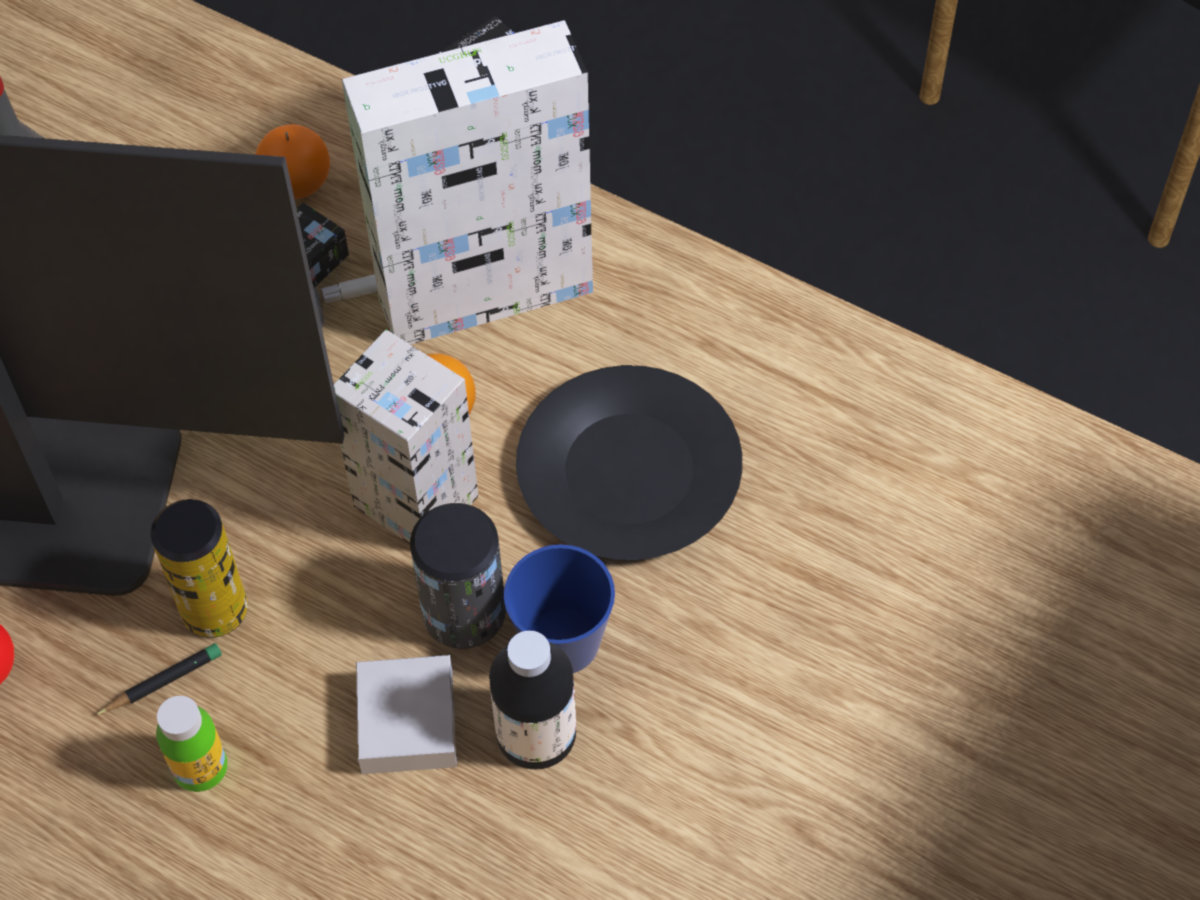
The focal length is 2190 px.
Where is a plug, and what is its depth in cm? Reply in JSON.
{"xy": [350, 289], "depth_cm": 187.9}
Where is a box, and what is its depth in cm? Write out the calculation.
Location: (404, 434)
Opposite edges: (343, 443), (469, 428)
Apparent size = sqrt((469 - 343)**2 + (443 - 428)**2) = 127 px
Actual size ~ 9.7 cm
Distance from the camera = focal length * actual size / apparent size = 2190 * 9.7 / 127 = 167.3 cm
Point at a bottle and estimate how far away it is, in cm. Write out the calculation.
Location: (533, 701)
Opposite edges: (492, 704), (574, 696)
Apparent size = sqrt((574 - 492)**2 + (704 - 696)**2) = 82 px
Actual size ~ 5.9 cm
Distance from the camera = focal length * actual size / apparent size = 2190 * 5.9 / 82 = 157.6 cm
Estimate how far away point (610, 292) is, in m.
1.89
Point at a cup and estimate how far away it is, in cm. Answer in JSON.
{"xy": [562, 599], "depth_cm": 171.7}
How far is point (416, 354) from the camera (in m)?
1.65
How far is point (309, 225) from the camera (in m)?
1.88
